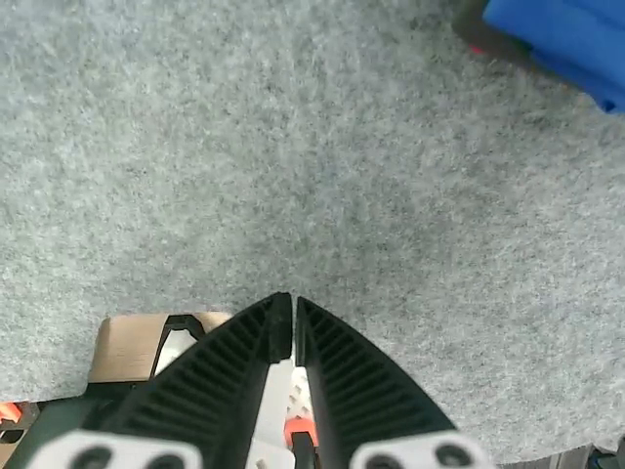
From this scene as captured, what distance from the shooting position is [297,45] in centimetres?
15.9

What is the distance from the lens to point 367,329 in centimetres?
22.2

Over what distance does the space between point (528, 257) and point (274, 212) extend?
0.373ft

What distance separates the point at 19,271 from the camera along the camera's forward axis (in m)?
0.224

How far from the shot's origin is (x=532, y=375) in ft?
0.749

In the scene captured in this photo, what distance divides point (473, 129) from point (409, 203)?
38 mm

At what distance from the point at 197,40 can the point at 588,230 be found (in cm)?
17.4

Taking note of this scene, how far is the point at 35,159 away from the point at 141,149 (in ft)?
0.161

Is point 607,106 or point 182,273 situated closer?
point 607,106

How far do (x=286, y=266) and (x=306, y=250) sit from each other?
0.51 inches

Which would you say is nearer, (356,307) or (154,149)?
(154,149)

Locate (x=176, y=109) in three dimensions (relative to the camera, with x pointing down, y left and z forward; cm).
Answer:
(-4.9, 5.8, 17.4)

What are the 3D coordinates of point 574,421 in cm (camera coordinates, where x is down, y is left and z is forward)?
(10.2, -13.7, 24.1)

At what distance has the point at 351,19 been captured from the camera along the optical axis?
153mm

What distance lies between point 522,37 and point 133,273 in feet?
0.628

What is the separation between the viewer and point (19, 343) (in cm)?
24.8

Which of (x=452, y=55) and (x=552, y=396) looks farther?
(x=552, y=396)

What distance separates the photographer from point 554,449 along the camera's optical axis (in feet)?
0.832

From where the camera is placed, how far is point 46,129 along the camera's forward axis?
0.602 feet

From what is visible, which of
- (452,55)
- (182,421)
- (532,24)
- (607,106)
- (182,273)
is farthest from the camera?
(182,273)

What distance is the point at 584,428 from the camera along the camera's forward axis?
0.243 m

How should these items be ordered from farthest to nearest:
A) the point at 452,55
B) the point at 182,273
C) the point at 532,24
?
the point at 182,273, the point at 452,55, the point at 532,24

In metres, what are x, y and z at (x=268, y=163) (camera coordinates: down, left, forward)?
(-0.029, 0.023, 0.182)
